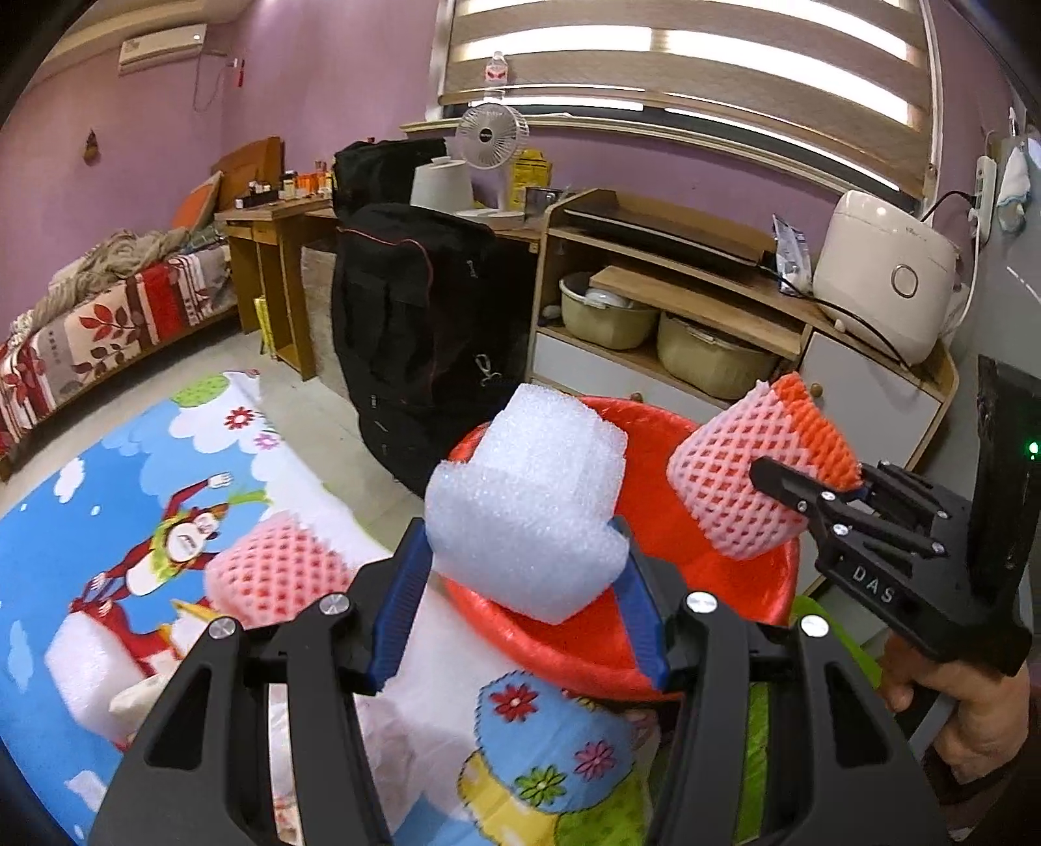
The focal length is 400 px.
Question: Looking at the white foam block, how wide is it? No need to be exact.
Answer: ~0.06 meters

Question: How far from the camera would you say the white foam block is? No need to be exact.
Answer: ~0.10 meters

